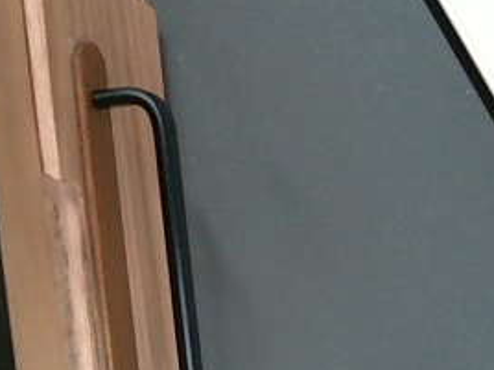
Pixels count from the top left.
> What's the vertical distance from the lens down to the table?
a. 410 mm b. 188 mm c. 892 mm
a.
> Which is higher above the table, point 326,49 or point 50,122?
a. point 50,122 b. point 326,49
a.
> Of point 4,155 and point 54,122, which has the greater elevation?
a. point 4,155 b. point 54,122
a.
